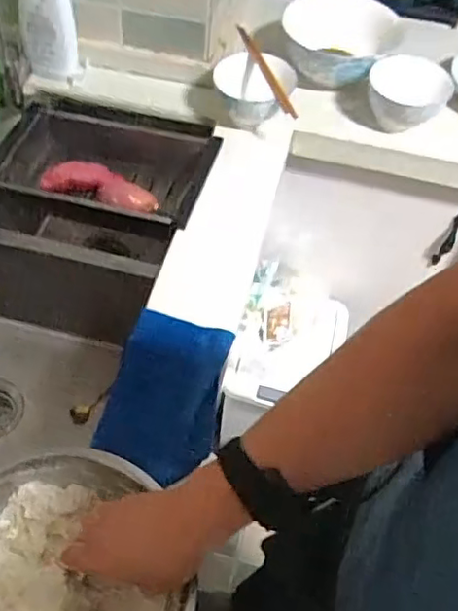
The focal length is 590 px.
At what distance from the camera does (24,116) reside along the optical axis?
1052 millimetres

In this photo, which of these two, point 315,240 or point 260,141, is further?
point 315,240

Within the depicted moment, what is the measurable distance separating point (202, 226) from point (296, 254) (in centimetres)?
20.2

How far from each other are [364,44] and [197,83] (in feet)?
1.070

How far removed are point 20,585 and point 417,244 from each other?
964 millimetres

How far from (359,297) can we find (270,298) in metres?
0.187

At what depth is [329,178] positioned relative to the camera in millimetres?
1097

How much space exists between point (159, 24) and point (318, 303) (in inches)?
24.29

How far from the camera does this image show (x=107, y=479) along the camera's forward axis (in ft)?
1.890

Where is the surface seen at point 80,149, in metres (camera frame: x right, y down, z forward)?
(-0.254, -0.259, 1.022)

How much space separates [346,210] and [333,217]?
0.028 meters

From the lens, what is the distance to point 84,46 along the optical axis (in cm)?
107.8

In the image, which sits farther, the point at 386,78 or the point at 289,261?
the point at 289,261

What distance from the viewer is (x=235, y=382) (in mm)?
1156

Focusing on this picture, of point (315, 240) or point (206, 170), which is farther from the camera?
point (315, 240)

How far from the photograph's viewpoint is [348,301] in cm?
131.2

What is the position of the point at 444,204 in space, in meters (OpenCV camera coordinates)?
(0.374, -0.169, 1.115)

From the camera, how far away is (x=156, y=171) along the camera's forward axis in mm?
1038

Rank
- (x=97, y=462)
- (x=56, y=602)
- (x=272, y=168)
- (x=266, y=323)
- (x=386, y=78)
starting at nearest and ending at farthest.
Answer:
1. (x=56, y=602)
2. (x=97, y=462)
3. (x=386, y=78)
4. (x=272, y=168)
5. (x=266, y=323)

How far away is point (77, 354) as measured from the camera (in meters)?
0.950

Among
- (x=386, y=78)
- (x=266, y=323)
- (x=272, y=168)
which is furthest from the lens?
(x=266, y=323)

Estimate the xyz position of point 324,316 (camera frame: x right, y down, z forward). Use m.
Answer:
(0.205, 0.031, 1.334)

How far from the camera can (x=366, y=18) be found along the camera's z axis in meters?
1.128
